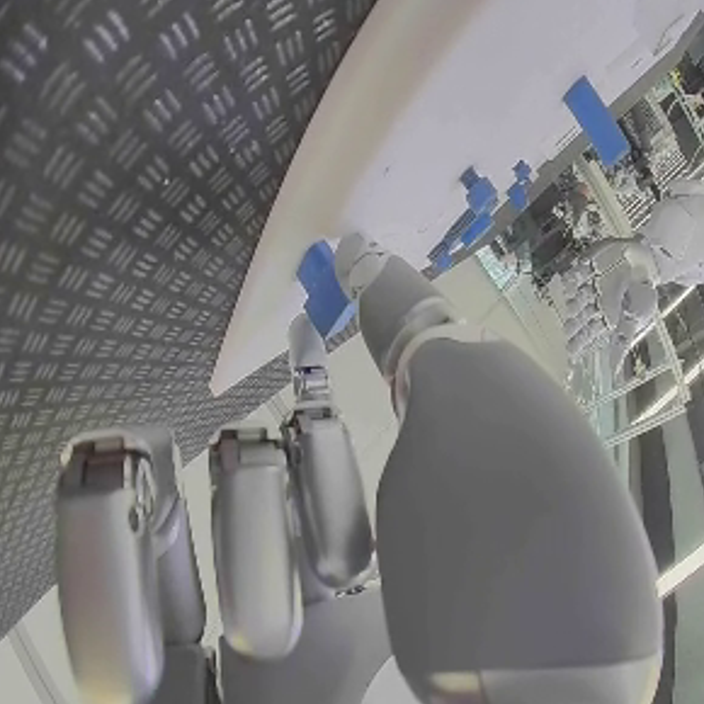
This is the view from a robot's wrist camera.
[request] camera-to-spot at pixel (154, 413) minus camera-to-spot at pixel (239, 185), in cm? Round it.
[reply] 6 cm
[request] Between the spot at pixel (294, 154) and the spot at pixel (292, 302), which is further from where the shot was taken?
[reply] the spot at pixel (292, 302)
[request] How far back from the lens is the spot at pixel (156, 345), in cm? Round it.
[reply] 11 cm
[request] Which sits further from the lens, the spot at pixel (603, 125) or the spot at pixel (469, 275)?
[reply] the spot at pixel (469, 275)
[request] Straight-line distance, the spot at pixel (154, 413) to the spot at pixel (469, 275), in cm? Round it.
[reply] 144 cm
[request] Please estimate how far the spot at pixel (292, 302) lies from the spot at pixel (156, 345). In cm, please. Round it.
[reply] 7 cm
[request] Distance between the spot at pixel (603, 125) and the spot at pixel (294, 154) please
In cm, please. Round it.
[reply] 14 cm
